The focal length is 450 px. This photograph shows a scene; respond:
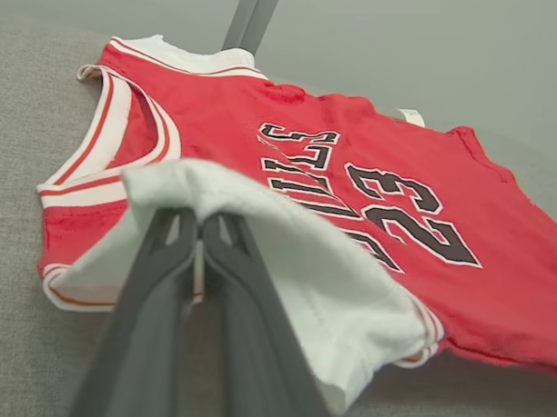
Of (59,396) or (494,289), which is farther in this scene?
(494,289)

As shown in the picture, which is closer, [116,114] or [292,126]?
[116,114]

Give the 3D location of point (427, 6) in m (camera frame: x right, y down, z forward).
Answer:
(0.276, -0.379, 0.864)

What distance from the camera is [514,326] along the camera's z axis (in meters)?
0.261

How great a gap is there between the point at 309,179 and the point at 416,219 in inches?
3.23

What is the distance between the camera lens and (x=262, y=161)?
1.060ft

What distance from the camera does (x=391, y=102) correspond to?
988 mm

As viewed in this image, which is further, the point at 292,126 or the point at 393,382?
the point at 292,126

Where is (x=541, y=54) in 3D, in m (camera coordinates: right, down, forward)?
(0.548, -0.329, 1.026)

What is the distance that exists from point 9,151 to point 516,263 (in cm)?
35.3

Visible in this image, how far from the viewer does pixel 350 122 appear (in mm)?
434

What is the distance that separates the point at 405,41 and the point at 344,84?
137 mm

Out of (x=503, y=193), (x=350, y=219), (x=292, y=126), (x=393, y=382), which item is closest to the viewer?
(x=393, y=382)

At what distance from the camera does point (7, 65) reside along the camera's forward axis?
0.941ft

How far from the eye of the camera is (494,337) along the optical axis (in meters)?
0.250

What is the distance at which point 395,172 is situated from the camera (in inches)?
15.53

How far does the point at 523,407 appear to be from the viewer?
28.0cm

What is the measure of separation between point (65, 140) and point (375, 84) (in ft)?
2.613

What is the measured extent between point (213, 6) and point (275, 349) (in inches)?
29.90

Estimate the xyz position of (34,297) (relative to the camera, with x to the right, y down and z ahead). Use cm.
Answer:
(-10.6, 4.0, 18.1)

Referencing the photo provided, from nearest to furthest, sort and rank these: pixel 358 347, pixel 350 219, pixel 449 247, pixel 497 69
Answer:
pixel 358 347 → pixel 350 219 → pixel 449 247 → pixel 497 69

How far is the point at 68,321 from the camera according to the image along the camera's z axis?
0.183 m

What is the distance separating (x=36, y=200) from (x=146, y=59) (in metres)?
0.200
